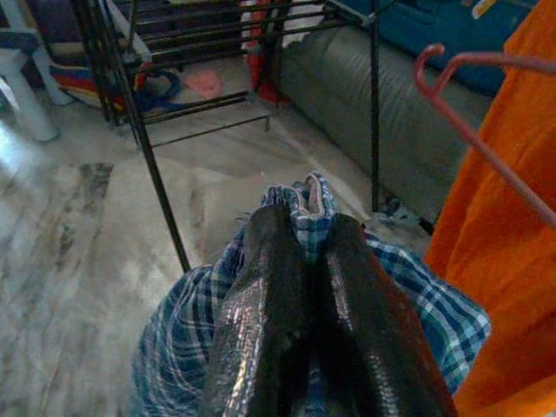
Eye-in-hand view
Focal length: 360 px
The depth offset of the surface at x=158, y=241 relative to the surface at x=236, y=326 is 87.9 centimetres.
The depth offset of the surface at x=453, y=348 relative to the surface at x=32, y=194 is -89.6 centimetres.
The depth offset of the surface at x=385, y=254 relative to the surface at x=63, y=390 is -57.1 centimetres.
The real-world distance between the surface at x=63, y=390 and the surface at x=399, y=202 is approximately 92.1 centimetres.
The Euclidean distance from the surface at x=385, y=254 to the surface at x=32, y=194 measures 116.7 centimetres.
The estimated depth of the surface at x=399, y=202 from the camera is 103.4 centimetres.
